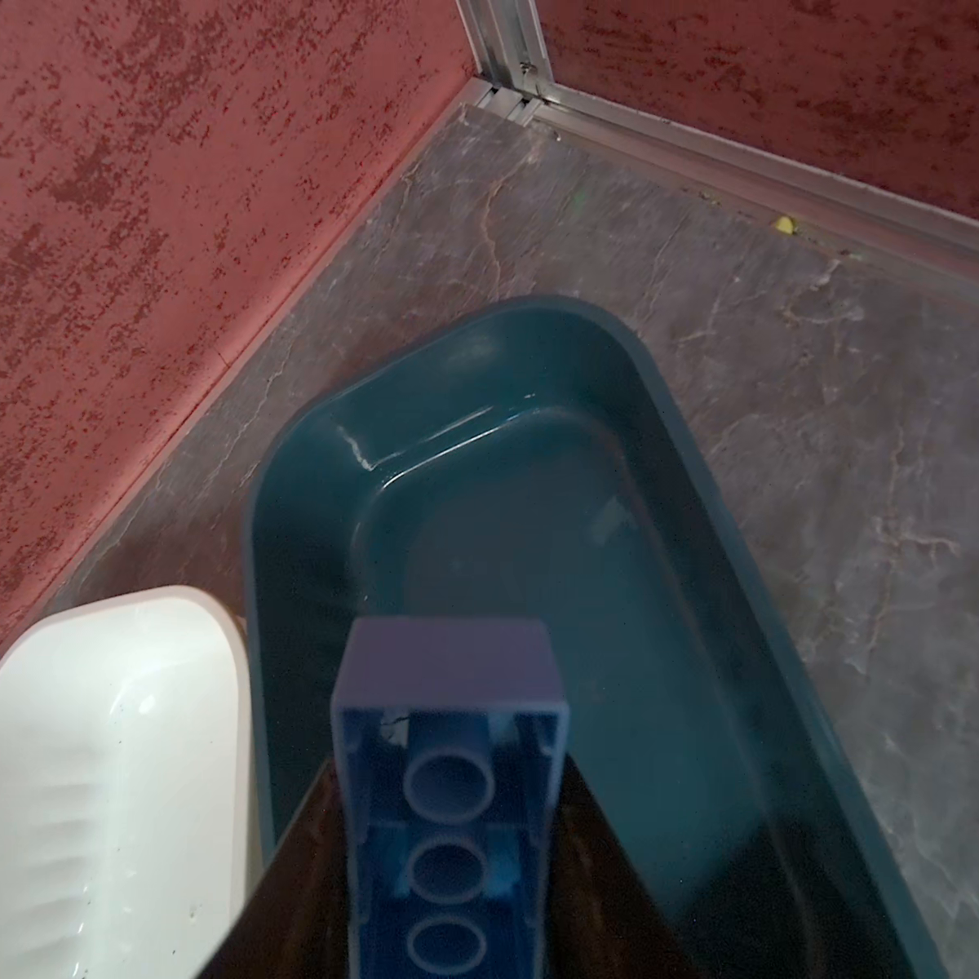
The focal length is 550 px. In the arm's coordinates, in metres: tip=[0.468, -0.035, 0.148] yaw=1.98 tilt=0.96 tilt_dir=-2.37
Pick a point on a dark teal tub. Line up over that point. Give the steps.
Dark teal tub: pixel (493, 480)
Where the gripper would land: (592, 754)
Gap right in the image ~ -0.030 m
Gap up in the image ~ 0.105 m
Image right, in the arm's axes = (cos(yaw), sin(yaw)) = (cos(1.98), sin(1.98)) = (-0.398, 0.917)
Image up, in the arm's axes = (-sin(yaw), cos(yaw)) = (-0.917, -0.398)
Move = gap right * image right + gap up * image up = -0.030 * (-0.398, 0.917) + 0.105 * (-0.917, -0.398) = (-0.084, -0.069) m
Goal = tip + move = (0.468, -0.035) + (-0.084, -0.069) = (0.384, -0.104) m
Distance to move = sqrt((-0.084)**2 + (-0.069)**2) = 0.109 m
Lined up before the move (within 0.02 m)? 0.109 >= 0.02, so no
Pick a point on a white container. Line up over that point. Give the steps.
White container: pixel (97, 858)
Where the gripper would land: (592, 754)
Gap right in the image ~ -0.243 m
Gap up in the image ~ -0.045 m
Image right, in the arm's axes = (cos(yaw), sin(yaw)) = (cos(1.98), sin(1.98)) = (-0.398, 0.917)
Image up, in the arm's axes = (-sin(yaw), cos(yaw)) = (-0.917, -0.398)
Move = gap right * image right + gap up * image up = -0.243 * (-0.398, 0.917) + (-0.045) * (-0.917, -0.398) = (0.138, -0.205) m
Goal = tip + move = (0.468, -0.035) + (0.138, -0.205) = (0.606, -0.240) m
Distance to move = sqrt(0.138**2 + (-0.205)**2) = 0.247 m
Lined up before the move (within 0.02 m)? 0.247 >= 0.02, so no
